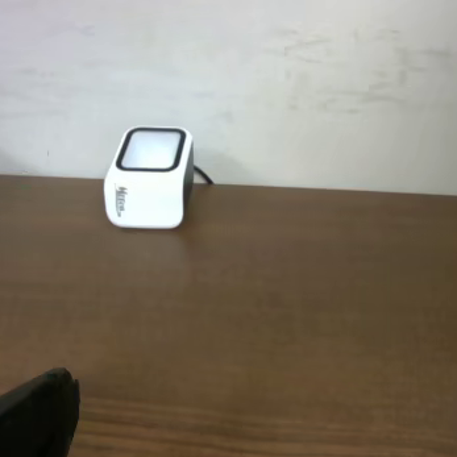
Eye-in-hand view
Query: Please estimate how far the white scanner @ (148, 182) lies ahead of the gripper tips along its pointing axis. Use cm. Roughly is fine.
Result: around 39 cm
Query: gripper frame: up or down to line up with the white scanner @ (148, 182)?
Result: down
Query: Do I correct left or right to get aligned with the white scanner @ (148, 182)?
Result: left
